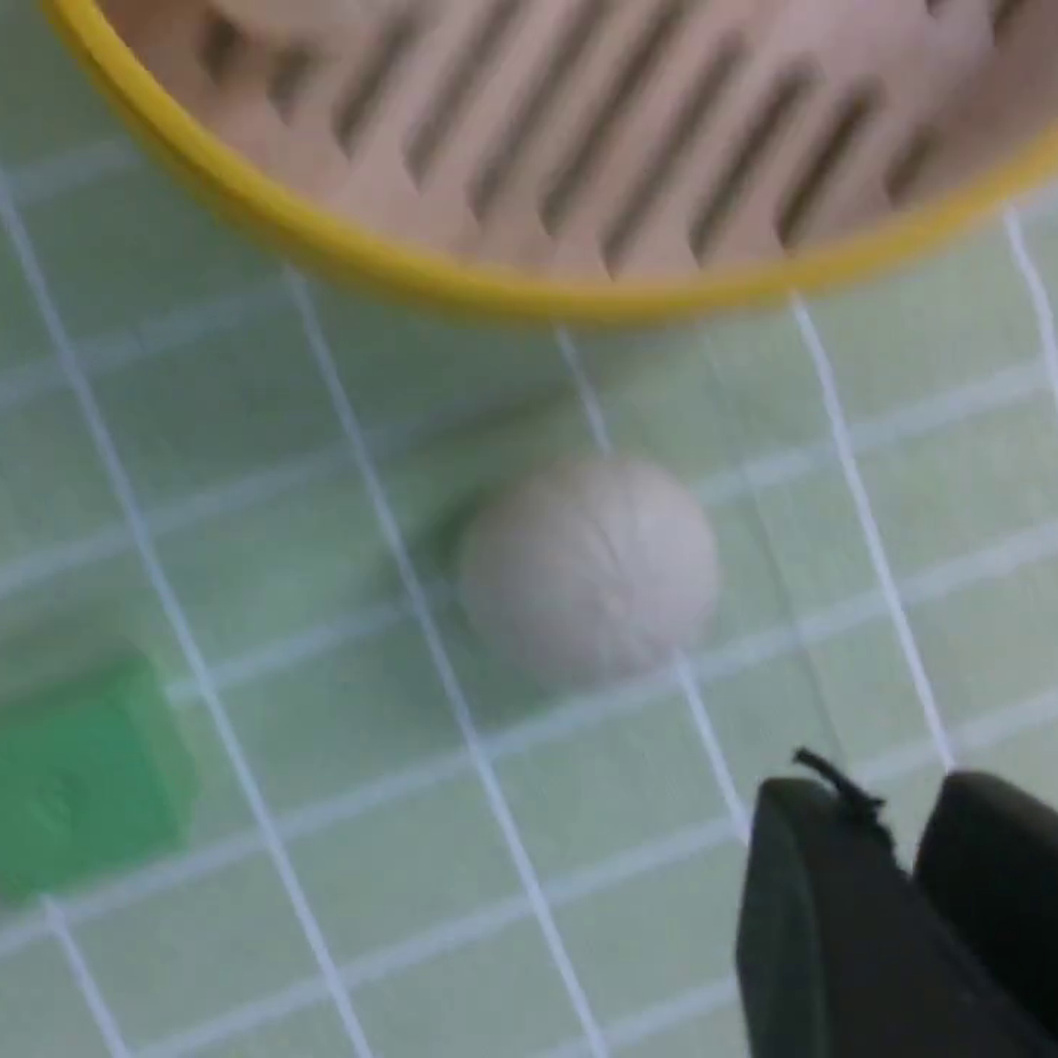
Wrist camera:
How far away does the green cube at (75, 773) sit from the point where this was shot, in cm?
Roughly 24.5 centimeters from the viewpoint.
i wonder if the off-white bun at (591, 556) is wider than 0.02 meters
Yes
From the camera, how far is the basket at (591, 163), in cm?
It's 25.0 centimeters away.
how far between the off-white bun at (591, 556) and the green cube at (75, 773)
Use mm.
My estimate is 103 millimeters.
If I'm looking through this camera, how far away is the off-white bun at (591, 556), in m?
Maybe 0.245 meters.
